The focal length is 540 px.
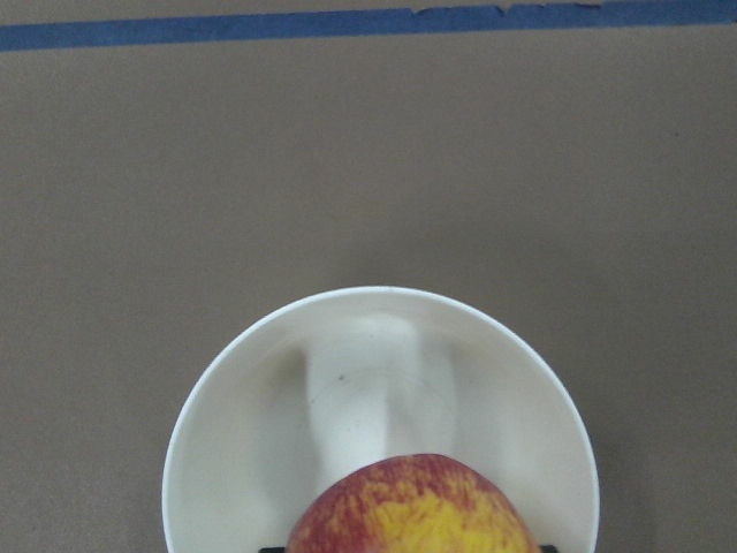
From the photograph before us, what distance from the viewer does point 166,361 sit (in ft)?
0.64

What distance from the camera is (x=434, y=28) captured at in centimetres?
19.6

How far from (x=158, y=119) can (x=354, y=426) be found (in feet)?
0.44

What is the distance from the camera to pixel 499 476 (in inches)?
7.12

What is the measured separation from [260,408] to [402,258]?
72 millimetres

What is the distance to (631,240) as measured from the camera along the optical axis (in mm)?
193

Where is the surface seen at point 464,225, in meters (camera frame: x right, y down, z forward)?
(0.035, -0.020, 0.195)

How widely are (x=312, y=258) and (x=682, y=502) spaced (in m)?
0.16

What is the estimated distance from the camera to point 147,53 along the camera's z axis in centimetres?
19.9

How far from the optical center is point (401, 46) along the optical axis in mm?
197

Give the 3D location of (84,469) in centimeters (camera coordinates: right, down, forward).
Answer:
(-10.4, 6.9, 19.6)

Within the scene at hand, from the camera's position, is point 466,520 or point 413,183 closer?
point 466,520

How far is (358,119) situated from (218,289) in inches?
3.18

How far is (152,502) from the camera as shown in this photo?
195 millimetres

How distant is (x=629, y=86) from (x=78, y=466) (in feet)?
0.80

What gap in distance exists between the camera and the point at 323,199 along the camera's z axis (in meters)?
0.20

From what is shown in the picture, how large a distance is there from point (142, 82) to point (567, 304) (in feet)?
0.58

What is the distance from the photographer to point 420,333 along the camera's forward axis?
0.594 ft

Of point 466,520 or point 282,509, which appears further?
point 282,509

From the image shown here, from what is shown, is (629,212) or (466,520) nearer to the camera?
(466,520)

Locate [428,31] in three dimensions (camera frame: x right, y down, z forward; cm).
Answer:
(2.2, -9.1, 19.6)
